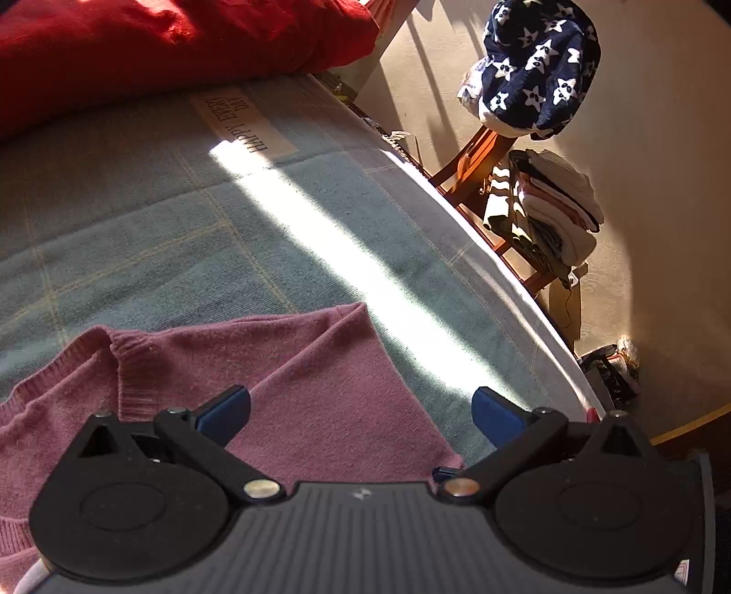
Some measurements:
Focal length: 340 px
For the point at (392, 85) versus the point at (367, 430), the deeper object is the point at (392, 85).
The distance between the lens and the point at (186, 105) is 31 cm.
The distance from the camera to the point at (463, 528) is 5 cm.
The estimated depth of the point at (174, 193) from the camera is 25 cm.
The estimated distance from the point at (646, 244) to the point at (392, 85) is 127 cm.
